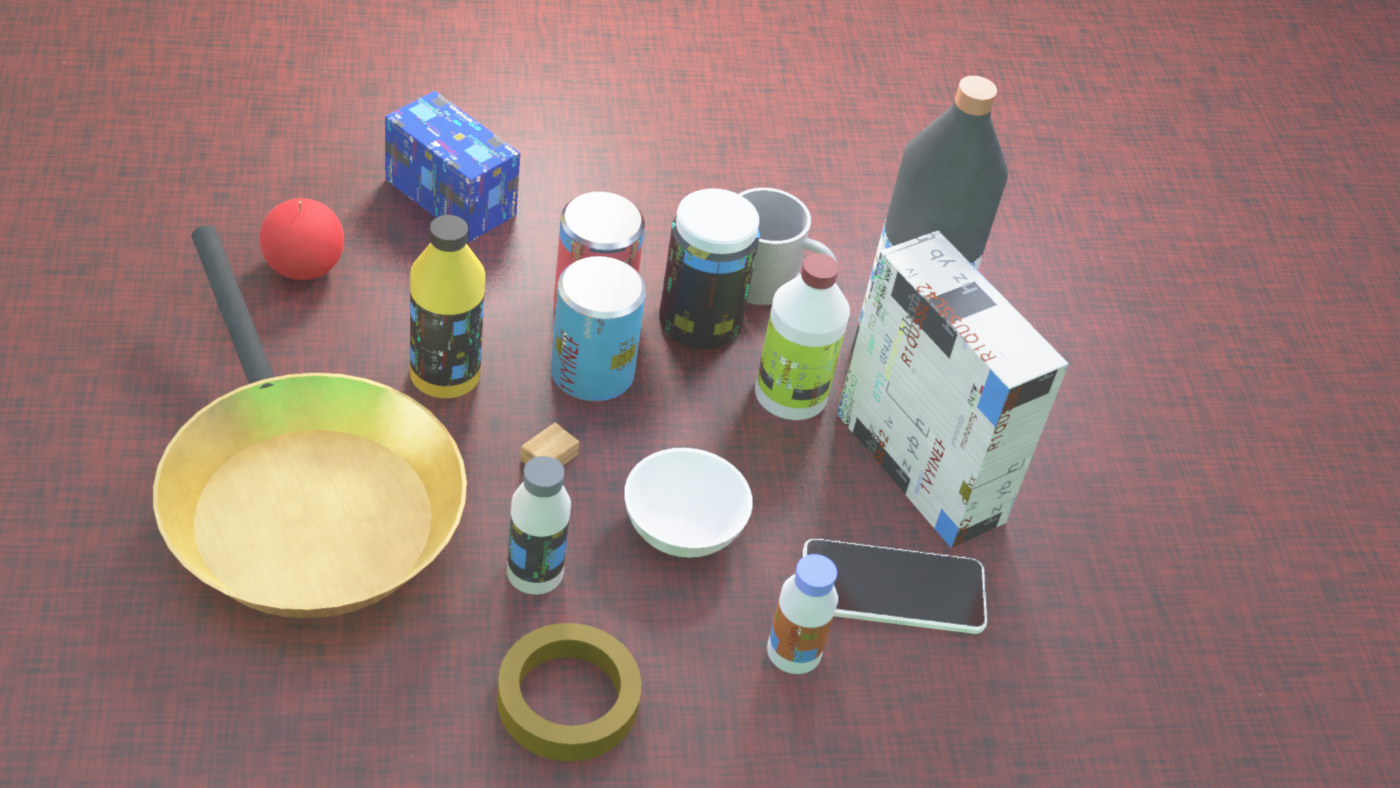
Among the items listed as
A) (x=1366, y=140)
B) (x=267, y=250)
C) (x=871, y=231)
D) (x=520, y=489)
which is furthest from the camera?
(x=1366, y=140)

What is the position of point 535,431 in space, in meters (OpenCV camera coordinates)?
(-0.141, 0.032, 1.519)

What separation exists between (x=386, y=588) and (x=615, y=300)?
31.5 cm

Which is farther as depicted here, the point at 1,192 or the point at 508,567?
the point at 1,192

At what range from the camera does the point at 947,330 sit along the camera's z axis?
138.8cm

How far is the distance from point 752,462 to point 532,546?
24.7cm

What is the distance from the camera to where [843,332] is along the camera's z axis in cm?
151.0

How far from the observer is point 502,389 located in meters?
1.55

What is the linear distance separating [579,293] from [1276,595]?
0.64 metres

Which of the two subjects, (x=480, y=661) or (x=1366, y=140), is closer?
(x=480, y=661)

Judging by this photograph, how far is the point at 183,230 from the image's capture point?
163.2 centimetres

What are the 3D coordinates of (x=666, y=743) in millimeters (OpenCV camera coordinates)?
(-25, 261, 1325)

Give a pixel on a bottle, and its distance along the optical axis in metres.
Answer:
[803, 341], 1.494 metres

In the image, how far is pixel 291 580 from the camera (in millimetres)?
1379

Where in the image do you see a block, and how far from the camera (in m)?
(551, 445), 1.484 m

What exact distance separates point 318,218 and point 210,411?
225mm

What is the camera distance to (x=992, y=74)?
1.95m

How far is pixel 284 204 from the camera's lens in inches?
62.15

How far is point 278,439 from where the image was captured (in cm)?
147.3
